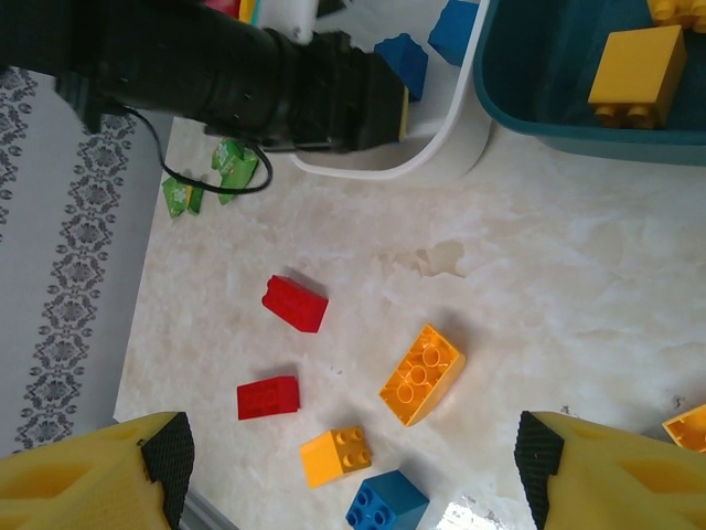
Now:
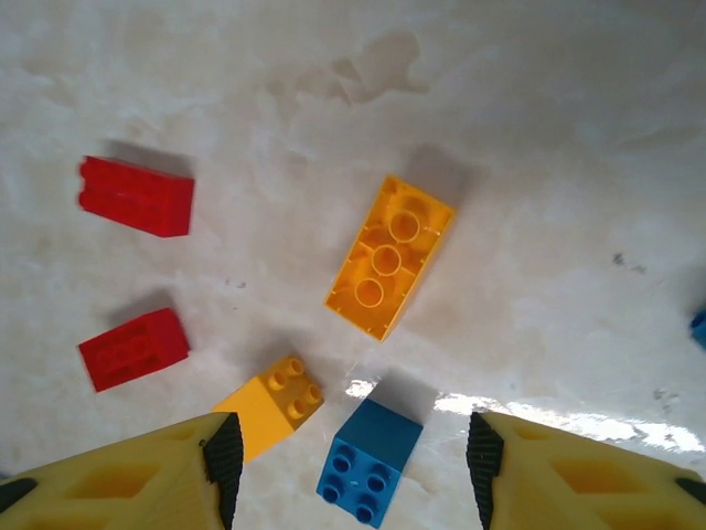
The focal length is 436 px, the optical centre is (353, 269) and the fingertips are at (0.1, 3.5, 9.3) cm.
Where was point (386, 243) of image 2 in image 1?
[420, 364]
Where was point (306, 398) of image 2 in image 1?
[358, 456]
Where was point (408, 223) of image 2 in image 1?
[433, 355]
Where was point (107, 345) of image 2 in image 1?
[253, 390]
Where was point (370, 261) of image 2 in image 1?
[409, 373]
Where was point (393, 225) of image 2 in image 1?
[425, 354]
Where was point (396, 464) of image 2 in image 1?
[396, 510]
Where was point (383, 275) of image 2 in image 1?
[415, 384]
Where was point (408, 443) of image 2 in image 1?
[412, 504]
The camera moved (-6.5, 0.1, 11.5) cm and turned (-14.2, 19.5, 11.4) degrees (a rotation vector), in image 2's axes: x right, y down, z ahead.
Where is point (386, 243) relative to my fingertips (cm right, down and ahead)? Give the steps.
In image 1: (420, 364)
Lens distortion: small
Corrected for the turn = (420, 364) rotated by (14.2, -19.5, -11.4) degrees = (277, 254)
Parallax in x = 277 − 386 = -109 px
Pixels from centre = 277 − 353 = -76 px
Depth = (focal length × move right − pixels from centre × move ahead) ÷ parallax = (436 × (-6.5) − (-76) × 11.5) ÷ (-109) = (-2834 − (-874)) ÷ (-109) = -1960 ÷ (-109) = 18.0 cm
Right of the camera = (x − centre x) × depth ÷ focal length = (386 − 353) × 18.0 ÷ 436 = 1.4 cm
Down from the camera = (y − centre y) × depth ÷ focal length = (243 − 269) × 18.0 ÷ 436 = -1.1 cm
Offset = (right, down, depth) − fingertips = (1.4, -1.1, 18.0) − (0.1, 3.5, 9.3) = (1.3, -4.6, 8.7) cm
Would closing now pinch that exact spot? no
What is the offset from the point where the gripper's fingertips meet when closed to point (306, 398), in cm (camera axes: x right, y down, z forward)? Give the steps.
In image 1: (358, 456)
Lens distortion: small
Corrected for the turn = (358, 456) rotated by (14.2, -19.5, -11.4) degrees = (236, 353)
Parallax in x = 236 − 306 = -70 px
Pixels from centre = 236 − 353 = -117 px
Depth = (focal length × move right − pixels from centre × move ahead) ÷ parallax = (436 × (-6.5) − (-117) × 11.5) ÷ (-70) = (-2834 − (-1345.5)) ÷ (-70) = -1488.5 ÷ (-70) = 21.3 cm
Right of the camera = (x − centre x) × depth ÷ focal length = (306 − 353) × 21.3 ÷ 436 = -2.3 cm
Down from the camera = (y − centre y) × depth ÷ focal length = (398 − 269) × 21.3 ÷ 436 = 6.3 cm
Offset = (right, down, depth) − fingertips = (-2.3, 6.3, 21.3) − (0.1, 3.5, 9.3) = (-2.4, 2.8, 12.0) cm
Would closing now pinch that exact spot? no
